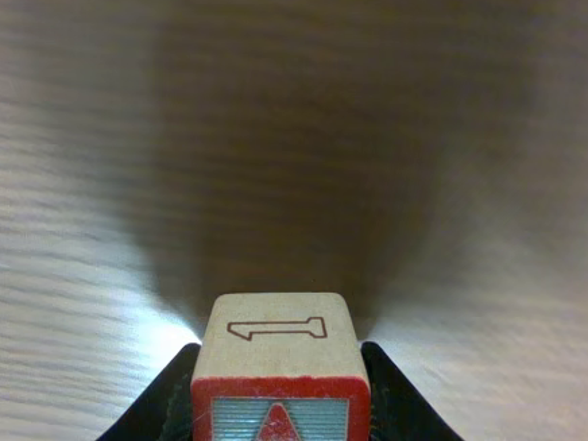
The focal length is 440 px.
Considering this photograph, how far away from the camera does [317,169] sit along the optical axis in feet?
0.29

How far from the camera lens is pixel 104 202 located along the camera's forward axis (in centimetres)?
8.9

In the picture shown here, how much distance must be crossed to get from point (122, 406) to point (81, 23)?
89 mm

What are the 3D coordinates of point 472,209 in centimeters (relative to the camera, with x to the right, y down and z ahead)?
(3.7, -0.2, 9.3)

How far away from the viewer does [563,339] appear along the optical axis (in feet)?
0.34

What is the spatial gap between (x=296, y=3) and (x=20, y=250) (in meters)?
0.08

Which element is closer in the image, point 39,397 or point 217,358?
point 217,358

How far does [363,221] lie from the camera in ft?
0.30

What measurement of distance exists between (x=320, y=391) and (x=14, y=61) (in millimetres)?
81

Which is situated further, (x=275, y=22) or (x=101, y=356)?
(x=101, y=356)

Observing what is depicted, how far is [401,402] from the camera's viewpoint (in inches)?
2.78

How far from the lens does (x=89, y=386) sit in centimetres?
10.6

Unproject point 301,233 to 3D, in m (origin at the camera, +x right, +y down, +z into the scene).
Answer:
(0.001, 0.003, 0.093)

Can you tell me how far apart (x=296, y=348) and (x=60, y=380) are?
0.07m

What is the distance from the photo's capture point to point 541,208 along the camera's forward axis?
0.09 m

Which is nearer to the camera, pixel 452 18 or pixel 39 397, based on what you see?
pixel 452 18

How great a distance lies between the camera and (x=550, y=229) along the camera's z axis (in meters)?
0.10

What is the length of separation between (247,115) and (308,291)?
41 mm

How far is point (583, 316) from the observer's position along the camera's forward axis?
0.10 m

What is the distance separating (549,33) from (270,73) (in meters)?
0.05

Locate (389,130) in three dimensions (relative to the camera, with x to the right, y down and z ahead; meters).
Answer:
(0.018, -0.018, 0.086)
